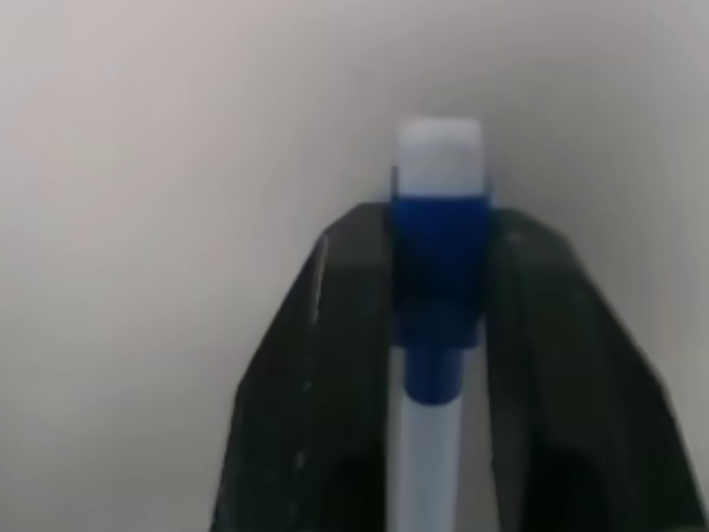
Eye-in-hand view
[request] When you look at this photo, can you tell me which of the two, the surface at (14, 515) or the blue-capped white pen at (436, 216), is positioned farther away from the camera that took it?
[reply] the surface at (14, 515)
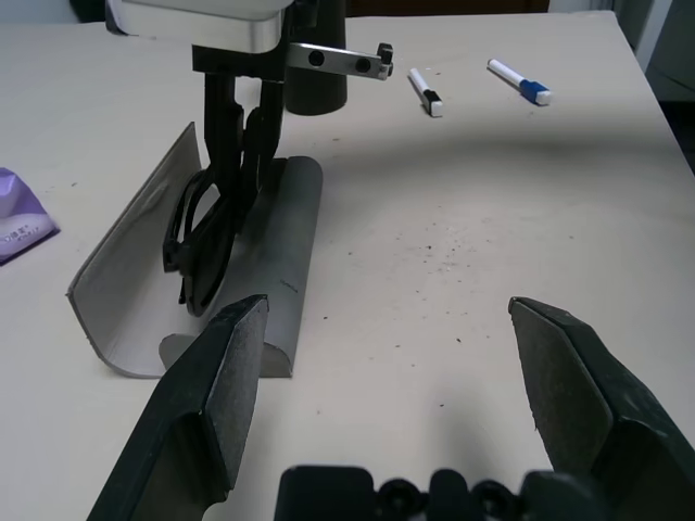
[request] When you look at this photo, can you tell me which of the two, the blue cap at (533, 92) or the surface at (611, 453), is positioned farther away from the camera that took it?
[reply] the blue cap at (533, 92)
